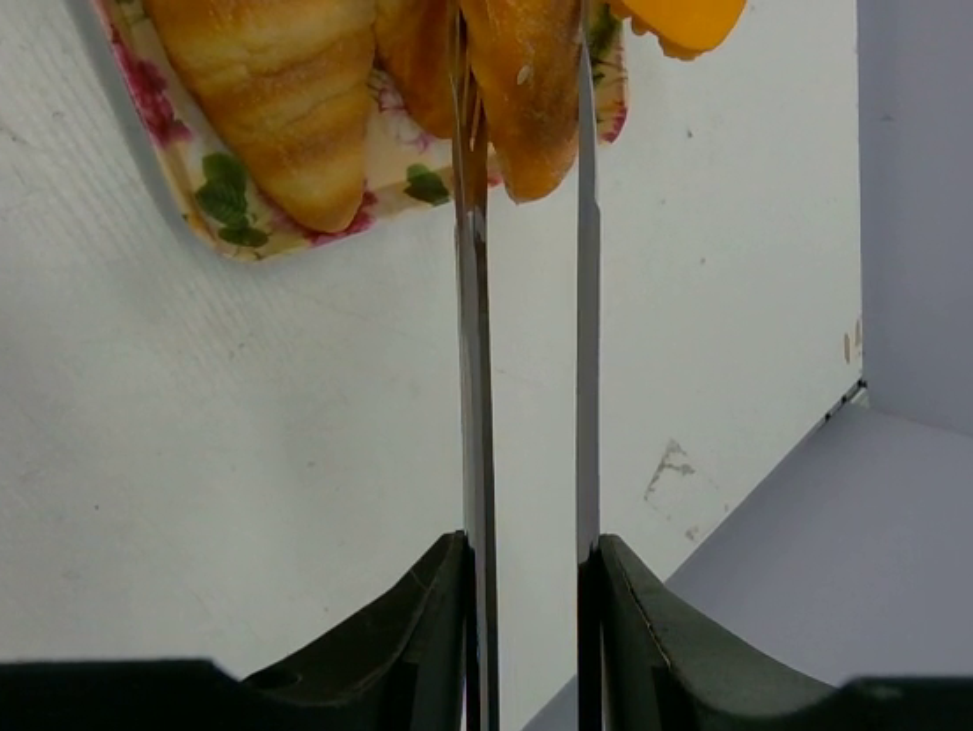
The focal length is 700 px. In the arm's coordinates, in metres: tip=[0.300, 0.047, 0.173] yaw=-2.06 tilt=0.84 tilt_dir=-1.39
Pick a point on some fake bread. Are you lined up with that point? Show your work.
Fake bread: at (526, 97)
Going straight down, the gripper lands at: (253, 359)
Offset right in the picture ≈ 0.030 m
Offset up in the picture ≈ 0.085 m
Picture right, in the arm's axes = (cos(yaw), sin(yaw)) = (cos(-2.06), sin(-2.06)) = (-0.470, -0.883)
Picture up, in the arm's axes = (-sin(yaw), cos(yaw)) = (0.883, -0.470)
Move = offset right × picture right + offset up × picture up = 0.030 × (-0.470, -0.883) + 0.085 × (0.883, -0.470) = (0.061, -0.066) m
Goal = tip + move = (0.300, 0.047) + (0.061, -0.066) = (0.361, -0.019) m
Length of the move = √(0.061² + (-0.066)²) = 0.090 m
Lined up (within 0.02 m)? 0.090 ≥ 0.02, so no
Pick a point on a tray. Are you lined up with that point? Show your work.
Tray: at (197, 221)
Going straight down, the gripper lands at: (253, 359)
Offset right in the picture ≈ -0.017 m
Offset up in the picture ≈ 0.052 m
Picture right, in the arm's axes = (cos(yaw), sin(yaw)) = (cos(-2.06), sin(-2.06)) = (-0.470, -0.883)
Picture up, in the arm's axes = (-sin(yaw), cos(yaw)) = (0.883, -0.470)
Move = offset right × picture right + offset up × picture up = -0.017 × (-0.470, -0.883) + 0.052 × (0.883, -0.470) = (0.054, -0.009) m
Goal = tip + move = (0.300, 0.047) + (0.054, -0.009) = (0.354, 0.038) m
Length of the move = √(0.054² + (-0.009)²) = 0.055 m
Lined up (within 0.02 m)? 0.055 ≥ 0.02, so no
